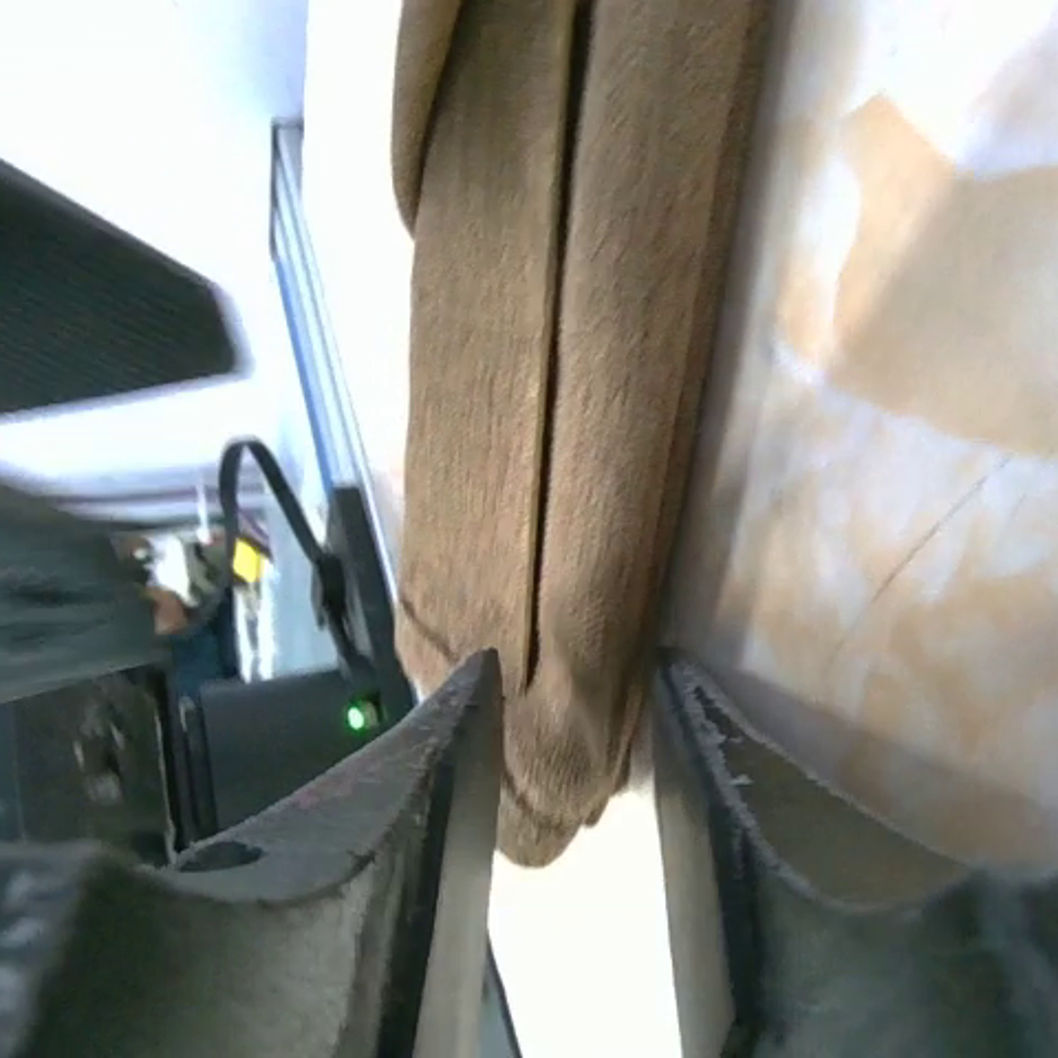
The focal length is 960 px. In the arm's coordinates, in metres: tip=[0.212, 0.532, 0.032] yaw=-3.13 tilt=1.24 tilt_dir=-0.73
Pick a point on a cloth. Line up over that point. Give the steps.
Cloth: at (536, 375)
Going straight down, the gripper lands at: (579, 666)
Gap right in the picture ≈ -0.006 m
Gap up in the picture ≈ 0.045 m
Picture right, in the arm's axes = (cos(yaw), sin(yaw)) = (cos(-3.13), sin(-3.13)) = (-1.000, -0.012)
Picture up, in the arm's axes = (-sin(yaw), cos(yaw)) = (0.012, -1.000)
Move = gap right × picture right + gap up × picture up = -0.006 × (-1.000, -0.012) + 0.045 × (0.012, -1.000) = (0.007, -0.045) m
Goal = tip + move = (0.212, 0.532) + (0.007, -0.045) = (0.219, 0.487) m
Distance to move = √(0.007² + (-0.045)²) = 0.046 m
Already lined up (within 0.02 m)? 0.046 ≥ 0.02, so no
